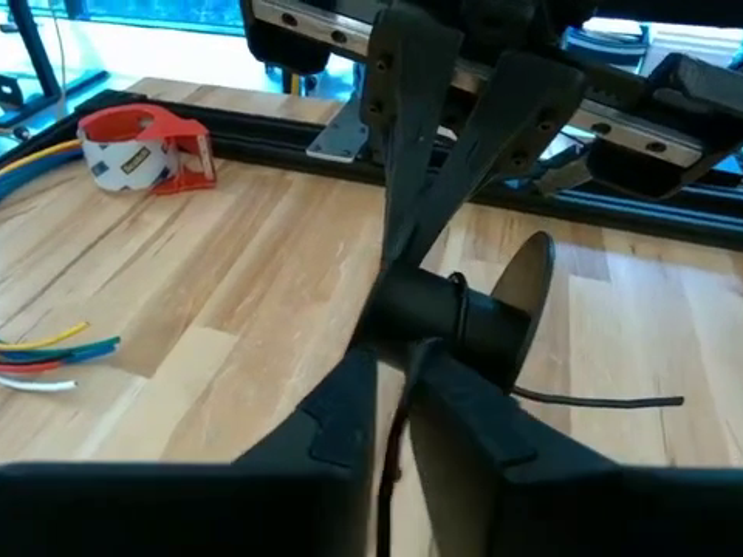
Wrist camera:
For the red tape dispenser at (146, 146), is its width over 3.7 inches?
yes
